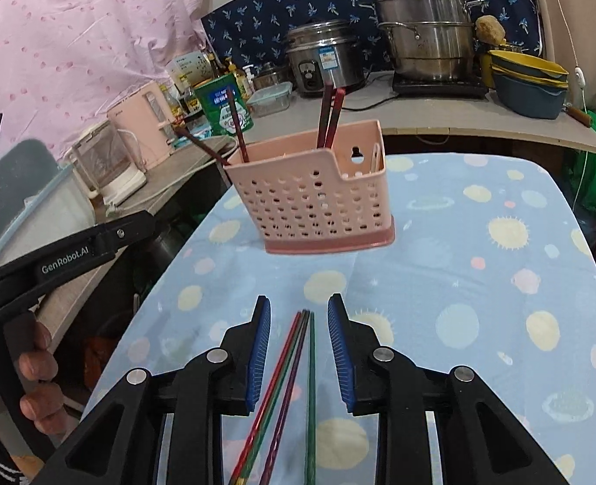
Prompt: Less than 23 inches from the camera: is that where the pink perforated utensil basket at (x=314, y=211) is?
Response: Yes

Prompt: Depth reading at point (x=370, y=72)?
Response: 37.6 inches

Prompt: What's the 3D distance point (x=351, y=42) to the pink perforated utensil basket at (x=314, y=211)?
Response: 28.3 inches

Prompt: Please estimate how far point (x=486, y=167) lies from point (x=370, y=72).
Response: 32.3 inches

Prompt: I'd like the distance from the camera to point (x=403, y=259).
Response: 12.1 inches

Prompt: depth of point (x=486, y=167)
Response: 15.1 inches

